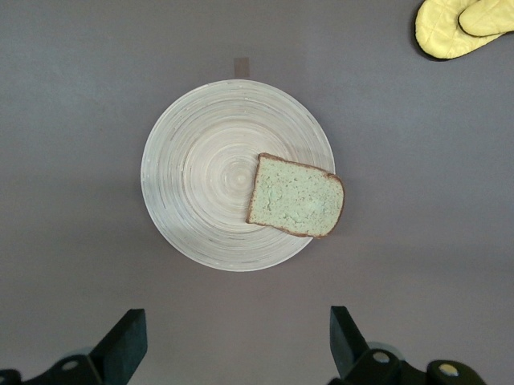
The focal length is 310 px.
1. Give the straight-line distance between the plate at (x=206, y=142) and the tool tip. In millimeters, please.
Around 376 mm to the plate at (x=206, y=142).
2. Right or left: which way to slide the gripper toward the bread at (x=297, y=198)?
It's right for the bread at (x=297, y=198).
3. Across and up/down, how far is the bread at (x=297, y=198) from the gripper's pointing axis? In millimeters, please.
You'd move 68 mm right and 30 mm up.
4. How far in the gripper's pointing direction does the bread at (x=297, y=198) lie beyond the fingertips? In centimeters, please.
About 32.2 cm along the axis.
